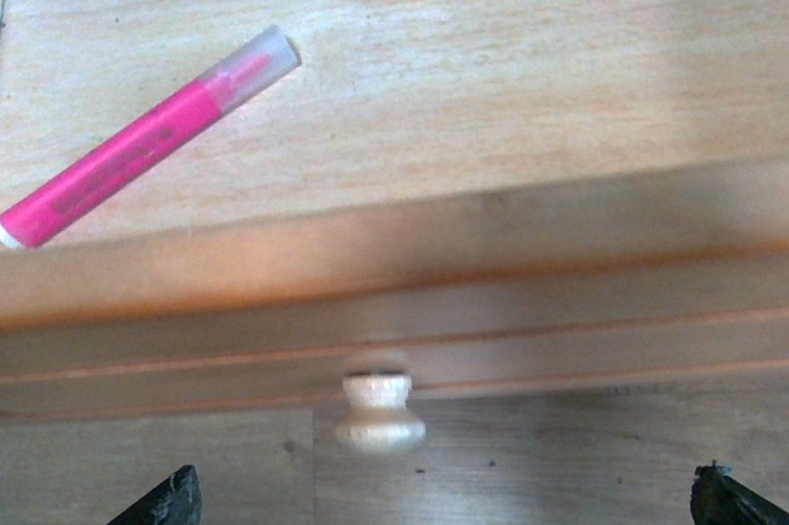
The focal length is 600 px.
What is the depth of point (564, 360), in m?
0.15
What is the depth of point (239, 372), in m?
0.15
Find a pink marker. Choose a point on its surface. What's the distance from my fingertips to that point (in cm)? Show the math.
Where the fingertips would meet: at (432, 482), depth ≈ 10.0 cm
Pink marker: at (129, 138), depth ≈ 21.9 cm
Forward = object depth - fingertip depth = 21.9 - 10.0 = 11.9 cm
Right of the fingertips ≈ -10.2 cm
Down from the fingertips ≈ -10.0 cm
Straight-line distance = √(forward² + right² + down²) = √(11.9² + (-10.2)² + (-10.0)²) = 18.6 cm
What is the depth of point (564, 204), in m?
0.08
